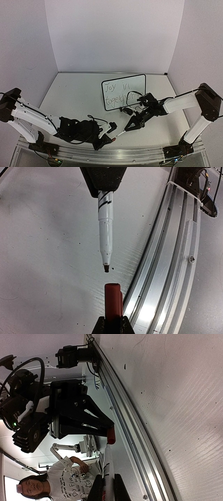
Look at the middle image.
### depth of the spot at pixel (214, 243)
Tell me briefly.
Looks like 228 mm.

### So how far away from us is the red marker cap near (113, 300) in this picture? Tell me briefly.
Maybe 88 mm.

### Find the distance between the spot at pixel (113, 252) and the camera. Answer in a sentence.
The spot at pixel (113, 252) sits about 192 mm away.

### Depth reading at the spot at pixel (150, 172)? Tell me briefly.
Close to 283 mm.

